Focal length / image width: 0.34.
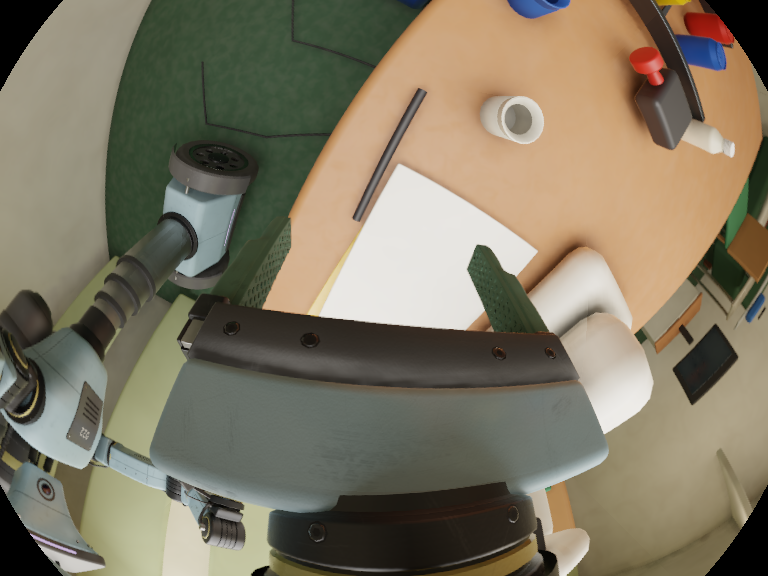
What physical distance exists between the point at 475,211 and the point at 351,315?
254 millimetres

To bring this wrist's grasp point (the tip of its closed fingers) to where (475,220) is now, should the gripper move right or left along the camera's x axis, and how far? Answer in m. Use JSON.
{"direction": "right", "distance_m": 0.123}

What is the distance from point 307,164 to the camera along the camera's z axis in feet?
3.08

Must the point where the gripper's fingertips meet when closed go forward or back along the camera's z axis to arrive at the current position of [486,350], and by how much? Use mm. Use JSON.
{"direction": "back", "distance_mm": 84}

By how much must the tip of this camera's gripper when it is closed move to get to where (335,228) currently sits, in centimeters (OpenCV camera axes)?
(-6.5, -5.3, 18.8)

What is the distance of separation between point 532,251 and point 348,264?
286 mm

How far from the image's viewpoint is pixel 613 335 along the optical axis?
0.26m

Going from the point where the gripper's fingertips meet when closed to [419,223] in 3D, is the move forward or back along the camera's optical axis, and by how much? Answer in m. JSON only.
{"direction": "forward", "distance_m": 0.179}

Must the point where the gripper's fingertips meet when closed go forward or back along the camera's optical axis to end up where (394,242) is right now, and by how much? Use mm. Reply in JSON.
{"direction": "forward", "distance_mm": 196}

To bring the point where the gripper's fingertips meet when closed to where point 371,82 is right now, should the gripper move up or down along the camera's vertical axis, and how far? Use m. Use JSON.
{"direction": "up", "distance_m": 0.200}

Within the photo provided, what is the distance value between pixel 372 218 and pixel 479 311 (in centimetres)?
25.5

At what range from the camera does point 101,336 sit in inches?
13.44

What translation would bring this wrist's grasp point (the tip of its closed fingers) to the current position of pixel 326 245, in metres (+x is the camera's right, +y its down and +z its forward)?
(-0.081, -0.033, 0.203)

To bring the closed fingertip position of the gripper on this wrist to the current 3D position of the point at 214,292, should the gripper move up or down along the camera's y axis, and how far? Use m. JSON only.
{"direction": "down", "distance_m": 0.028}

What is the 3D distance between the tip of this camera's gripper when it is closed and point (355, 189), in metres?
0.18

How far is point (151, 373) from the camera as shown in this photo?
86.2 cm

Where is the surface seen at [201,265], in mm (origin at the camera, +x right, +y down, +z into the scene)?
(-719, -89, 847)

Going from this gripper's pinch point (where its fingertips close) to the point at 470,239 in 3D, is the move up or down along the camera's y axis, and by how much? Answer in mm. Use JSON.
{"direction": "up", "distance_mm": 42}

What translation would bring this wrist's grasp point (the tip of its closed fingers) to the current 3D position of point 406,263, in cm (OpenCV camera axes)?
(3.2, -0.9, 21.8)

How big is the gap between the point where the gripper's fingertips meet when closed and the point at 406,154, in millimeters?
185
